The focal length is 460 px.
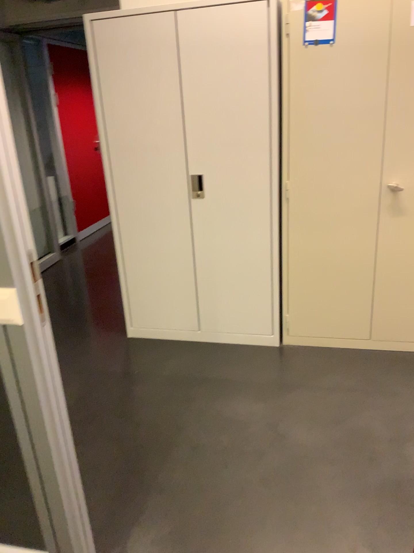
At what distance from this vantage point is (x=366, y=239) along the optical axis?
98.9 inches

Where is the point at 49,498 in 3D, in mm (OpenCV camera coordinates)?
(-478, 697, 1408)

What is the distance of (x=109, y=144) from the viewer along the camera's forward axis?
2625 mm

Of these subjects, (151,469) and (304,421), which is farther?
(304,421)

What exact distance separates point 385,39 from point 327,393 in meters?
1.73

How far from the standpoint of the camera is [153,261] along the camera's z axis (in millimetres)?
2822

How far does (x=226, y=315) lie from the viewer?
9.28ft

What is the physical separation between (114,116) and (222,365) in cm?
152

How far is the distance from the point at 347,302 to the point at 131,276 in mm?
1298

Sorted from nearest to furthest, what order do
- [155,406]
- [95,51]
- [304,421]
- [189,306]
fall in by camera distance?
1. [304,421]
2. [155,406]
3. [95,51]
4. [189,306]

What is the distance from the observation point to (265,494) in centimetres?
176

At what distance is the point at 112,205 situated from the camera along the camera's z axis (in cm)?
269

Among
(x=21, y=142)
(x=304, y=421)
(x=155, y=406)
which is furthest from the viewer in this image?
(x=21, y=142)

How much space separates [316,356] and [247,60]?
1.65m

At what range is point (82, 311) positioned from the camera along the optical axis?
3.46m

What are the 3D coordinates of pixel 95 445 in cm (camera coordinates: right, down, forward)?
(-50, 78, 206)

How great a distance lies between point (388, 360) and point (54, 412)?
1.97 meters

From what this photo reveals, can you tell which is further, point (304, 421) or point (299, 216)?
point (299, 216)

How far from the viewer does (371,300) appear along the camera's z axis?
2.63 meters

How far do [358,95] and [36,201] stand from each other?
10.4 ft

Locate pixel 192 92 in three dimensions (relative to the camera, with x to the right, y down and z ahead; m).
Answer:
(-0.07, -0.93, 2.42)

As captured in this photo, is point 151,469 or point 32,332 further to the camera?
point 151,469

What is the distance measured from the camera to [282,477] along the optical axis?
6.02ft
